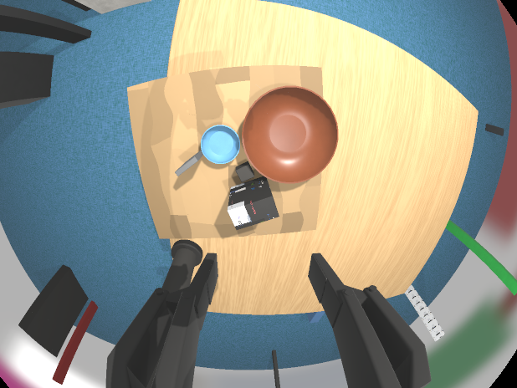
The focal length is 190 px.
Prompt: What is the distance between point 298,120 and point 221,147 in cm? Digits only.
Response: 17.1

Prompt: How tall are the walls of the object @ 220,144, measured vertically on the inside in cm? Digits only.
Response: 1.8

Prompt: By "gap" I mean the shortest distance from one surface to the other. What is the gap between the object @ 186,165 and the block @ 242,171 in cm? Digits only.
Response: 7.3

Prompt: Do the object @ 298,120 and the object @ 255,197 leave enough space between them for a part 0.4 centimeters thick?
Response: Yes.

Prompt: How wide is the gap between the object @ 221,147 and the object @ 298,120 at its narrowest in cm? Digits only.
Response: 1.4

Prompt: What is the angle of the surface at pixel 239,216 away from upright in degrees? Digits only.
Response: 90

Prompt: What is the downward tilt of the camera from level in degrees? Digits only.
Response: 65

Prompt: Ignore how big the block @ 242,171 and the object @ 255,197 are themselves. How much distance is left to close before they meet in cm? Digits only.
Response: 1.2

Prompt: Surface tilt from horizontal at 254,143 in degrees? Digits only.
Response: 39

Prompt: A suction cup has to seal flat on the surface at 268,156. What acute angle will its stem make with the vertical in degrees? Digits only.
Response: 30

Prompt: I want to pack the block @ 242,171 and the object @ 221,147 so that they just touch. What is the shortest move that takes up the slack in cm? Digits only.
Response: 2.1

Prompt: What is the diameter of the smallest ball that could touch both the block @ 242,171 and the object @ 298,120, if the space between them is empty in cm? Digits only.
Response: 1.3

